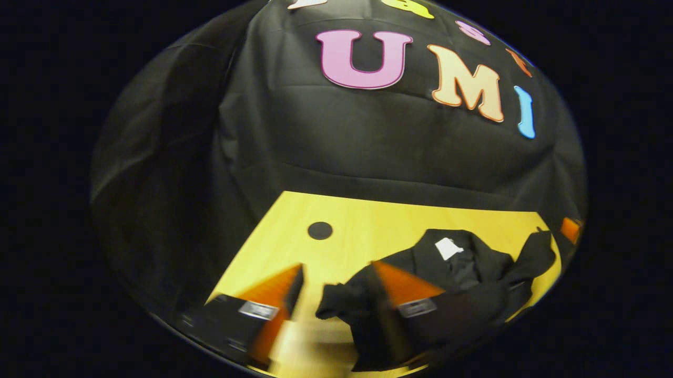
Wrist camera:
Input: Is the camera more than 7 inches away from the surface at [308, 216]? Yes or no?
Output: Yes.
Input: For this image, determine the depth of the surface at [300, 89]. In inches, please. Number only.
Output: 17.3
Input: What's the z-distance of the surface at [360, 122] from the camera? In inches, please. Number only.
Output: 18.3
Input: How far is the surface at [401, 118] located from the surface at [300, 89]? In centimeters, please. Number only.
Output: 33.9
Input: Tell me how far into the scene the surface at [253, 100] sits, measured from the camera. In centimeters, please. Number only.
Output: 47.2
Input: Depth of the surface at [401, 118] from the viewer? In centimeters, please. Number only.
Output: 43.2
